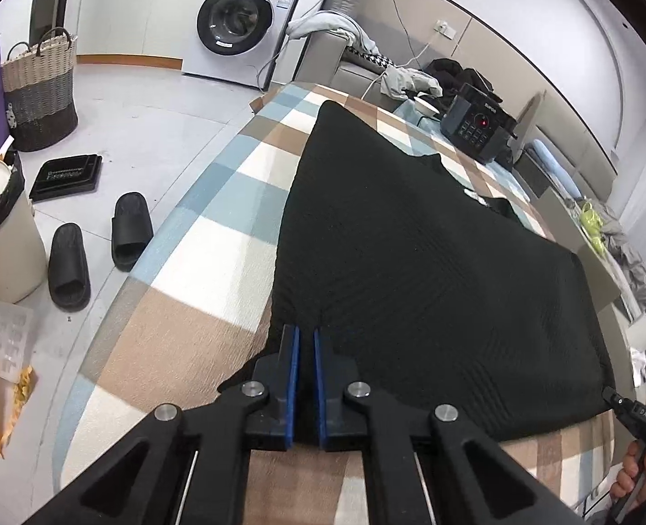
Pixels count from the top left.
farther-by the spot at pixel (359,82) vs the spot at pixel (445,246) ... 1.15 metres
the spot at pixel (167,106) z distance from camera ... 1.25 metres
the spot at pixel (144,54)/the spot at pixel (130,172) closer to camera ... The spot at pixel (130,172)
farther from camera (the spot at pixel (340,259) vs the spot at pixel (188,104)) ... The spot at pixel (188,104)
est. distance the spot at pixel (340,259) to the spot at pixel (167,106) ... 1.65 metres
